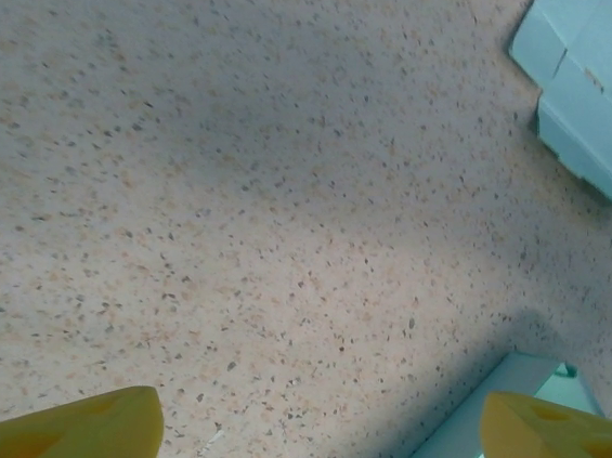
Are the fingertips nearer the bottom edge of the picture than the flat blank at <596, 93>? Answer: Yes.
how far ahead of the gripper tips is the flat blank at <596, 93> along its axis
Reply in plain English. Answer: Ignoring sideways offset, the flat blank at <596, 93> is ahead of the fingertips along the gripper's axis by 0.229 m.
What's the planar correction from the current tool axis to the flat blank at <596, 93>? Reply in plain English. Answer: For the TCP to aim directly at the flat blank at <596, 93>, the required in-plane correction is 0.179 m right and 0.043 m up.
